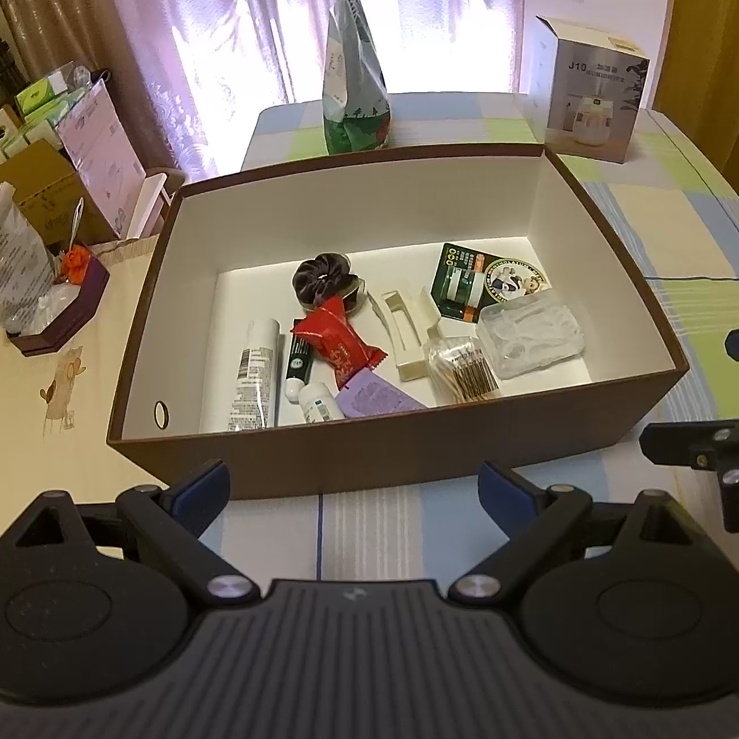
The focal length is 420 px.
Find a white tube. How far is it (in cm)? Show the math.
Position in the image: (256, 376)
Endpoints: (237, 373), (277, 377)
Span in the image = √((277 - 237)² + (377 - 373)²) = 40 px
True span ≈ 3.3 cm
Distance from the camera = focal length · true span / span in the image = 420 · 3.3 / 40 = 34.6 cm
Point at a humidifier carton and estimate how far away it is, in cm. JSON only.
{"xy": [594, 94], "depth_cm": 40.8}
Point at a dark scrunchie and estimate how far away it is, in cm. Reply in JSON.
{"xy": [321, 279], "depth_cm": 36.4}
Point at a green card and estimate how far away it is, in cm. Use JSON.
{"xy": [469, 279], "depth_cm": 35.4}
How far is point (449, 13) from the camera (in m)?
1.058
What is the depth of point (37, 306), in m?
0.774
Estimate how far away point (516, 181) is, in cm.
35.7
